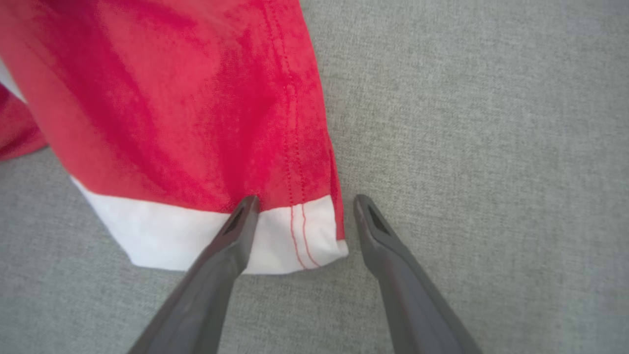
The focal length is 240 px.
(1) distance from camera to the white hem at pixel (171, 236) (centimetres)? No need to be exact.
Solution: It's about 10 centimetres away.
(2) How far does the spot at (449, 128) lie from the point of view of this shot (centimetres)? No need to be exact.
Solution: The depth is 11 centimetres.
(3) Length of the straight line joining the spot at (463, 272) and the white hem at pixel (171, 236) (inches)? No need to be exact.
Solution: approx 5 inches
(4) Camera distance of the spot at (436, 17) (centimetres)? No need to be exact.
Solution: Roughly 12 centimetres.
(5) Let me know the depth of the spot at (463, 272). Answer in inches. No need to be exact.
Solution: It's 4 inches away.
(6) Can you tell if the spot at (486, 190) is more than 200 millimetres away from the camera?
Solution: No
